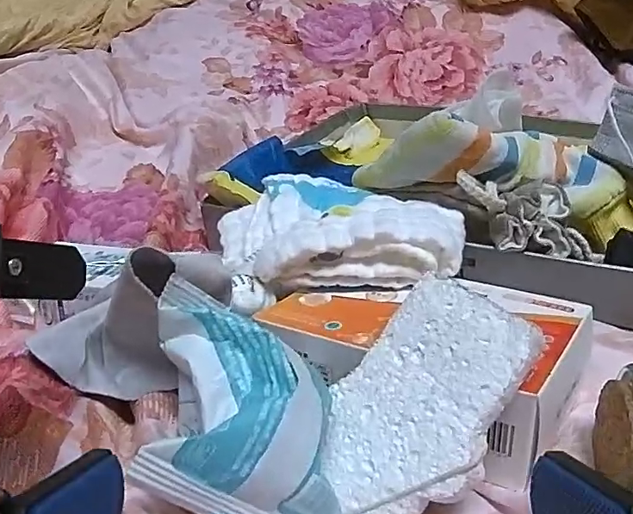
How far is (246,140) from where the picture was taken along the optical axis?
59.9cm

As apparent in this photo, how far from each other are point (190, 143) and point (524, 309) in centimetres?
31.6

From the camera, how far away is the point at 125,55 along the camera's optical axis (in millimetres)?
761

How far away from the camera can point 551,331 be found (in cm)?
24.0

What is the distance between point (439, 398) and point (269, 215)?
164 mm

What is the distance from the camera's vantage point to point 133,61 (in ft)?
2.43

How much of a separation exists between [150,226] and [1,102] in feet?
0.61

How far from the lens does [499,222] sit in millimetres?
307

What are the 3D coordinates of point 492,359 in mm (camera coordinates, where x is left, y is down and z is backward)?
(-58, 33, -204)

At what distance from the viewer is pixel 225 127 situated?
557 mm

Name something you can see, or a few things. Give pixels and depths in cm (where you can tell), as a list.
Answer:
- orange box [544, 342]
- white sponge [424, 393]: 20.8 cm
- grey cloth [114, 342]: 24.0 cm
- blue-white packet [251, 419]: 17.8 cm
- white folded towel [346, 238]: 28.3 cm
- grey metal tray [596, 290]

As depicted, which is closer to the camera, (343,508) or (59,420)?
(343,508)

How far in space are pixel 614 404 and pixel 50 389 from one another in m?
0.22

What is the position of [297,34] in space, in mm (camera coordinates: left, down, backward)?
(24, -275, -759)

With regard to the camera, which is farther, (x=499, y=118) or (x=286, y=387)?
(x=499, y=118)

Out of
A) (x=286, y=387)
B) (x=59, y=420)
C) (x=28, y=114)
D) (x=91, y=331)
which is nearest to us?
(x=286, y=387)

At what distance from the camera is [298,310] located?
0.900 feet

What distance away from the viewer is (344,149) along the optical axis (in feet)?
1.82
